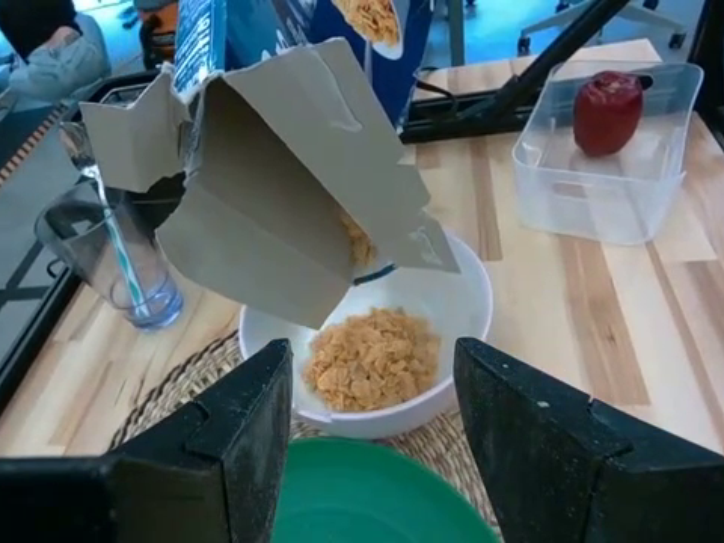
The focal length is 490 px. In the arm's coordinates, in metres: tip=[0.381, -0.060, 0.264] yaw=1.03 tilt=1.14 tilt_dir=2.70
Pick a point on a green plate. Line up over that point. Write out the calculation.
Green plate: pixel (362, 496)
Going straight down, the gripper lands: below the image
Offset right in the image ≈ -0.040 m
Offset up in the image ≈ 0.065 m
Image right, in the arm's axes = (cos(yaw), sin(yaw)) = (cos(1.03), sin(1.03)) = (0.515, 0.857)
Image up, in the arm's axes = (-sin(yaw), cos(yaw)) = (-0.857, 0.515)
Move = offset right × image right + offset up × image up = -0.040 × (0.515, 0.857) + 0.065 × (-0.857, 0.515) = (-0.076, -0.001) m
Target = tip + move = (0.381, -0.060) + (-0.076, -0.001) = (0.305, -0.061) m
Distance to move = √((-0.076)² + (-0.001)²) = 0.076 m
Lined up to begin with (within 0.02 m)? 0.076 ≥ 0.02, so no
